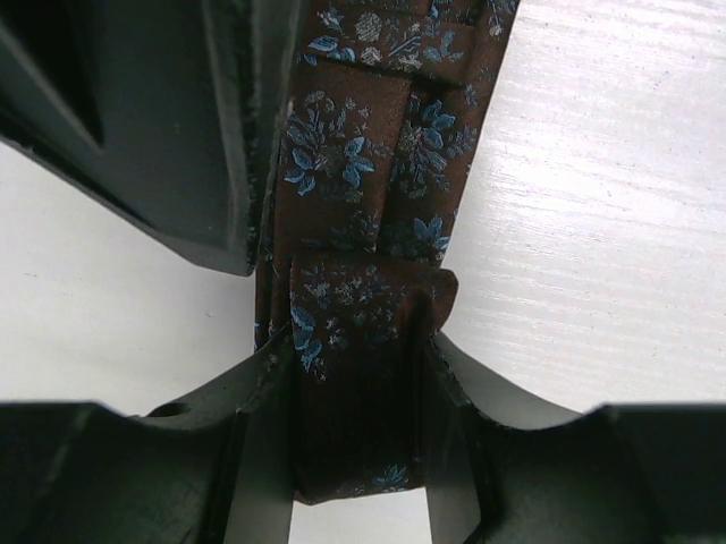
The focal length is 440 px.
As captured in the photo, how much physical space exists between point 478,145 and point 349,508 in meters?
0.149

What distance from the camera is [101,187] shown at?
64 mm

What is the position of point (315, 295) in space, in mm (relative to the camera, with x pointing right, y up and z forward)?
(-12, -5, 109)

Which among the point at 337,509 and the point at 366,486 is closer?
the point at 366,486

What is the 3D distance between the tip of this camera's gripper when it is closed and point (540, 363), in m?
0.065

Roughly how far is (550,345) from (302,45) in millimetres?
122

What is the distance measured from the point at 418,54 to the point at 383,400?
90mm

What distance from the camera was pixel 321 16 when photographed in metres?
0.109

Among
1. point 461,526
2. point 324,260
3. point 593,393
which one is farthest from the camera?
point 593,393

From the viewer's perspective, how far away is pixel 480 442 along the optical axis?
0.064m

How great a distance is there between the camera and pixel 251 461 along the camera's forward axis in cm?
7.3

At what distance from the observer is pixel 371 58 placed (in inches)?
4.39

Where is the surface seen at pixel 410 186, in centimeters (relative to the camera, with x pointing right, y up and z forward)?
(1.3, 2.5, 12.4)

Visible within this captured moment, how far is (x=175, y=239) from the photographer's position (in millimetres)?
73

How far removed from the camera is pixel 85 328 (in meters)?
0.166

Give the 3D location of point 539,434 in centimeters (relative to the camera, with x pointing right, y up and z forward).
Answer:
(1.7, -1.6, 4.3)

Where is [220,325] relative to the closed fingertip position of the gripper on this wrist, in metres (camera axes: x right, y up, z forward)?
(-0.050, 0.000, 0.010)

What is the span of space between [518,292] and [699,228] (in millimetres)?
57

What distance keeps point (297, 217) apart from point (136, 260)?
71 millimetres

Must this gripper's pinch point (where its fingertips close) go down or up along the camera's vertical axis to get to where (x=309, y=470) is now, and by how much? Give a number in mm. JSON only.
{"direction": "down", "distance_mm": 33}

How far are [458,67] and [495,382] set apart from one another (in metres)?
0.080

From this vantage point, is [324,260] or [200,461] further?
[324,260]

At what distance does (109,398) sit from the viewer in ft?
0.571

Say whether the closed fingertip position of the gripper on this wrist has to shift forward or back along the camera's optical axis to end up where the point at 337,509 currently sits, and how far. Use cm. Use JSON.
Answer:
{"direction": "forward", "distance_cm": 3.0}

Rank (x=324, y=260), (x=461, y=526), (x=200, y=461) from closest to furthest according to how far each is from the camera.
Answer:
(x=200, y=461) < (x=461, y=526) < (x=324, y=260)

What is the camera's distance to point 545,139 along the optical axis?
129mm
